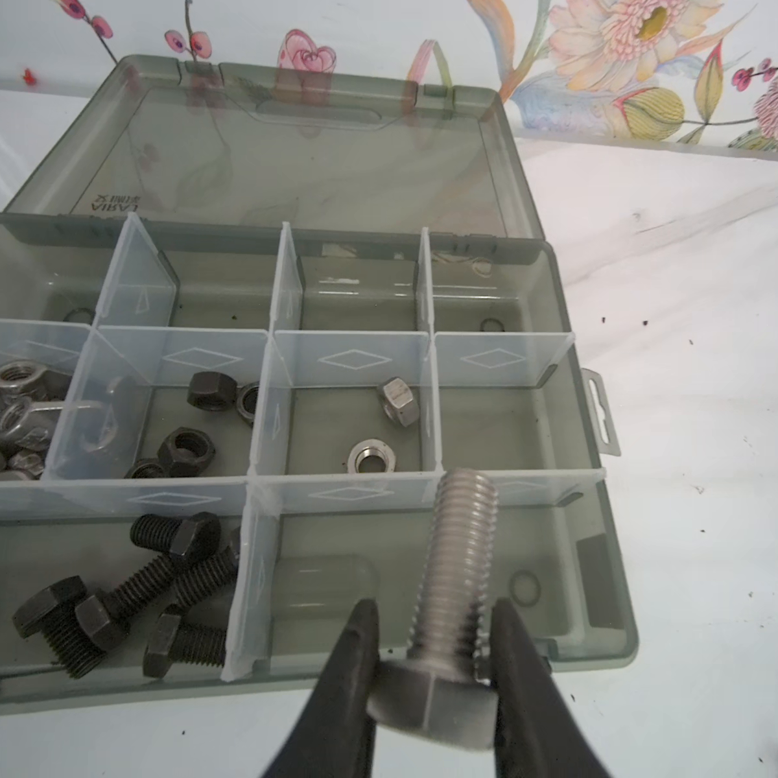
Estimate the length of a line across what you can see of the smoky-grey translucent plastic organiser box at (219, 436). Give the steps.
Physical span ≈ 19.9 cm
Edge pixels: (212, 225), (229, 690)
Span in pixels = √((229 - 212)² + (690 - 225)²) = 465 px
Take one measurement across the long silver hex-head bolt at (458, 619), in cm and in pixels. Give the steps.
Physical span ≈ 4.8 cm
Edge pixels: (426, 737), (495, 486)
Span in pixels = √((495 - 426)² + (737 - 486)²) = 260 px
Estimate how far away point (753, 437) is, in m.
0.270
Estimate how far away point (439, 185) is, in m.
0.328
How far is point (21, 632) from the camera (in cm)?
17.0
